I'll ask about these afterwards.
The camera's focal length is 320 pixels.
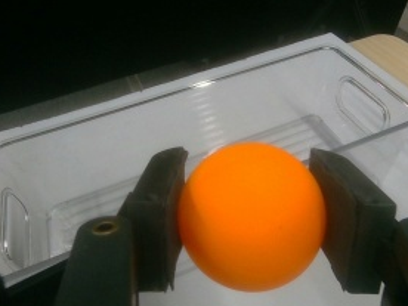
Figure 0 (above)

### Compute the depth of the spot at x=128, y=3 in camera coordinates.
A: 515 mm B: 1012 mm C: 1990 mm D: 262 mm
B

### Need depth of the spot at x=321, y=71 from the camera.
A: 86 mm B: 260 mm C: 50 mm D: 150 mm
B

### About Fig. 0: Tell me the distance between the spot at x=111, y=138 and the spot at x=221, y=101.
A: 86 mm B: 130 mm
A

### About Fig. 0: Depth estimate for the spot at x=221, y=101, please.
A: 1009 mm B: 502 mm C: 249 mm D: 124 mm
C

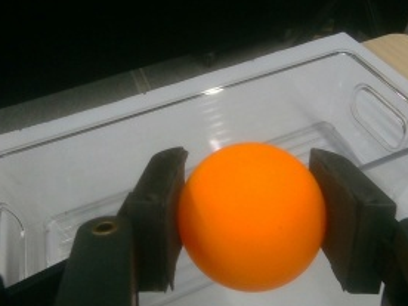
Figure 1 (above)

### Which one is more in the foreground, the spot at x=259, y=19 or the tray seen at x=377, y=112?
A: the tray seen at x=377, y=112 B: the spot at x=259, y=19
A

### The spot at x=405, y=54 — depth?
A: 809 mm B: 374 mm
B

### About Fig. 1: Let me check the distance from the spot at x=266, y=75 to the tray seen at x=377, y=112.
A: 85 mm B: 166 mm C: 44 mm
A

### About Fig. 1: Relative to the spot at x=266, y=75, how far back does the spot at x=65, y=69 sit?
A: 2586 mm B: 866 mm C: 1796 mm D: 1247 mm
B

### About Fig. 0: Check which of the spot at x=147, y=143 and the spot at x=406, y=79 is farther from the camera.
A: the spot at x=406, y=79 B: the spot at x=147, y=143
A

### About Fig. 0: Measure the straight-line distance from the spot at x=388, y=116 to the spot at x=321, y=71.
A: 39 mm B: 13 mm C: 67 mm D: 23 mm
C

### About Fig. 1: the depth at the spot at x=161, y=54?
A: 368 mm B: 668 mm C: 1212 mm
C

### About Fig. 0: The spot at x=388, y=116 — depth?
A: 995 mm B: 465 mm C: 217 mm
C

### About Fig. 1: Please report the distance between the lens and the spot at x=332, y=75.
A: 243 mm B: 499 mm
A

